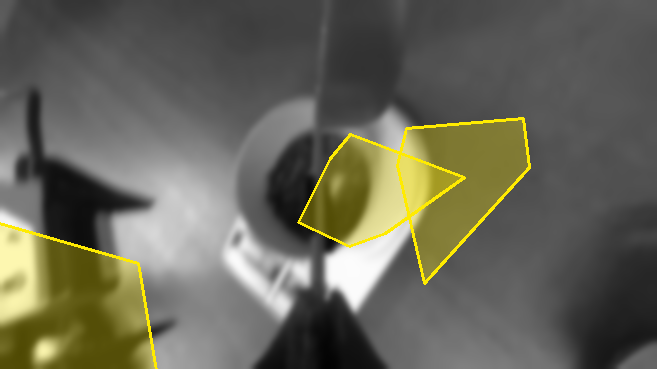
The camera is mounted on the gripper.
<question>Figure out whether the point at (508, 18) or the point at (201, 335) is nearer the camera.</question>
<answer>Going with the point at (508, 18).</answer>
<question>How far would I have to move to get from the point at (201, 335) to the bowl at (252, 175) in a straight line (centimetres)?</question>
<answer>Around 22.6 cm, point to point.</answer>
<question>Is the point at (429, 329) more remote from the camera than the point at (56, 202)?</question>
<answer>Yep</answer>
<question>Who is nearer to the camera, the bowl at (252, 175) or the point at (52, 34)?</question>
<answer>The bowl at (252, 175), by the look of it.</answer>
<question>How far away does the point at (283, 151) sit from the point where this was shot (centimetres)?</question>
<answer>30.2 cm from the camera.</answer>
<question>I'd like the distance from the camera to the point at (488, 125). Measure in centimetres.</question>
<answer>The depth is 27.4 cm.</answer>
